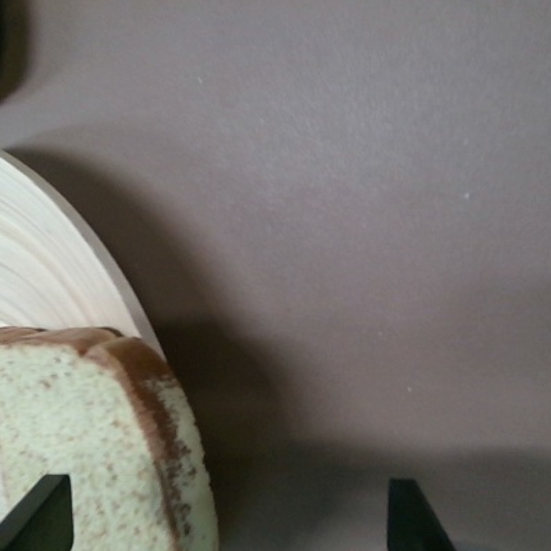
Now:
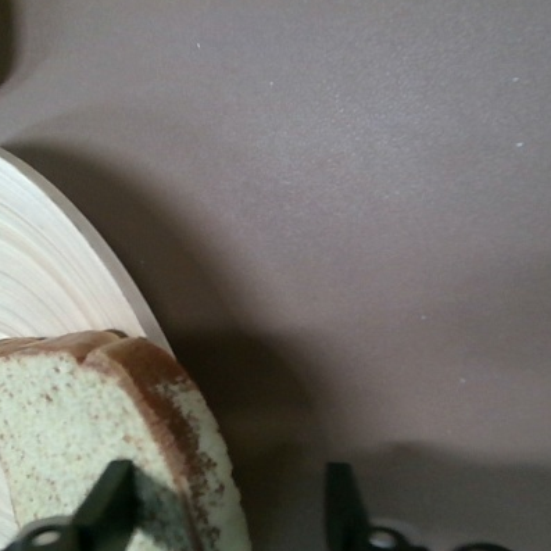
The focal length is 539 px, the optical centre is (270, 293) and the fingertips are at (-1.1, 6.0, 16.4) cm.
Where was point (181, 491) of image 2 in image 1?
[159, 471]
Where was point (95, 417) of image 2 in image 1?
[89, 403]
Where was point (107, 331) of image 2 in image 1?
[104, 328]
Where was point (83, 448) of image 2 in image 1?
[75, 431]
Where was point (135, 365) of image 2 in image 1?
[129, 362]
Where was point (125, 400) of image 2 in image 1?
[118, 391]
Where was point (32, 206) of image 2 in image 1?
[37, 208]
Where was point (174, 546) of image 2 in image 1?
[151, 518]
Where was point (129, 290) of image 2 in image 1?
[126, 294]
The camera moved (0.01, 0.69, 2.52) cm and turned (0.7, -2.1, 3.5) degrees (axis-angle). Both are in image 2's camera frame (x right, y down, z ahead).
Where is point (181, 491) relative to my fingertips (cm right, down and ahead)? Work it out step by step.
Same point in image 1: (159, 471)
Lens distortion: small
Without the rotation = (159, 471) rotated by (-0.7, 2.1, -3.5) degrees = (190, 483)
Shift in x = 190 - 181 = 9 px, too small to triangulate
Depth by eye: about 14.1 cm
Right of the camera = (x - centre x) * depth / focal length = (181 - 270) * 14.1 / 539 = -2.3 cm
Down from the camera = (y - centre y) * depth / focal length = (491 - 293) * 14.1 / 539 = 5.2 cm
Offset = (right, down, depth) - fingertips = (-2.3, 5.2, 14.1) - (-1.1, 6.0, 16.4) = (-1.2, -0.8, -2.3) cm
Between the fingers? maybe
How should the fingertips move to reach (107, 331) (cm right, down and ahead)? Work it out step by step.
Same point in image 1: (104, 328)
Lens distortion: small
Without the rotation = (104, 328) rotated by (-0.7, 2.1, -3.5) degrees = (128, 344)
Shift in x = 128 - 107 = 21 px
Pixels from centre = 128 - 270 = -142 px
Depth = (focal length * move right - pixels from centre * move ahead) / shift = (539 * 0.01 - (-142) * 2.52) / 21 = (5.39 - (-357.84)) / 21 = 363.23 / 21 = 17.3 cm
Right of the camera = (x - centre x) * depth / focal length = (107 - 270) * 17.3 / 539 = -5.2 cm
Down from the camera = (y - centre y) * depth / focal length = (331 - 293) * 17.3 / 539 = 1.2 cm
Offset = (right, down, depth) - fingertips = (-5.2, 1.2, 17.3) - (-1.1, 6.0, 16.4) = (-4.1, -4.8, 0.9) cm
Between the fingers? no
